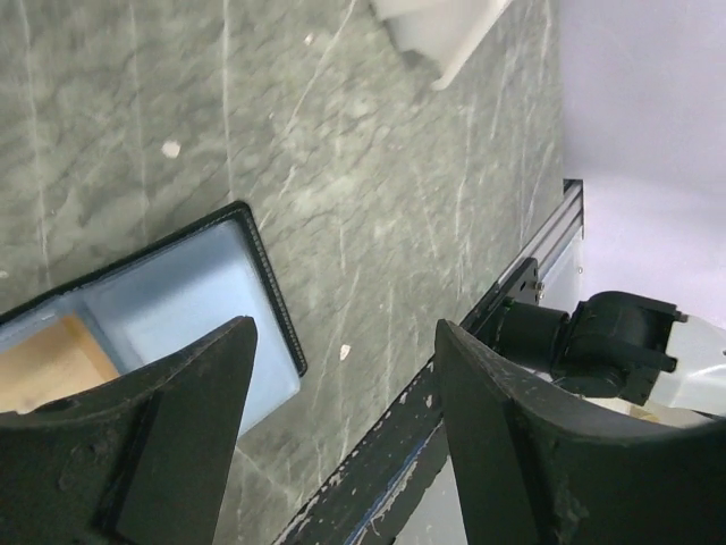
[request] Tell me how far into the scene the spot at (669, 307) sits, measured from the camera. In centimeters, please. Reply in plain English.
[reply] In this image, the depth of the spot at (669, 307) is roughly 35.6 centimeters.
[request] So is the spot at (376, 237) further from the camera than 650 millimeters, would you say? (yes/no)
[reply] no
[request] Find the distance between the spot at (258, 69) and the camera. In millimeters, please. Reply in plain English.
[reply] The z-distance from the camera to the spot at (258, 69) is 209 millimeters.
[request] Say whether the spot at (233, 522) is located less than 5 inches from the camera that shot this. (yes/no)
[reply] no
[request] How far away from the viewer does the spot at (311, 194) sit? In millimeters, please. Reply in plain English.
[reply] The distance between the lens and the spot at (311, 194) is 246 millimeters.
